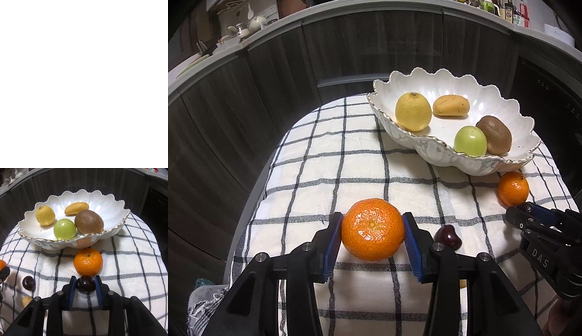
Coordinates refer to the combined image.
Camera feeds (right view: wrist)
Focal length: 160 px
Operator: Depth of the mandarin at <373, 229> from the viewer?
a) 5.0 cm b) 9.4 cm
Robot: b
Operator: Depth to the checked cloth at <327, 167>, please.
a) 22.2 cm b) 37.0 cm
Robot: a
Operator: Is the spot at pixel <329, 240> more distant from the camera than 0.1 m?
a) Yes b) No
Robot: b
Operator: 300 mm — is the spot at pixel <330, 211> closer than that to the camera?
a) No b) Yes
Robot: b
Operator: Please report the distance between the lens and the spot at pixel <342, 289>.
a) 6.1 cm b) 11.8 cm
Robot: b
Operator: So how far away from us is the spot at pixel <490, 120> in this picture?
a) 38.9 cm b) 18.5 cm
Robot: b
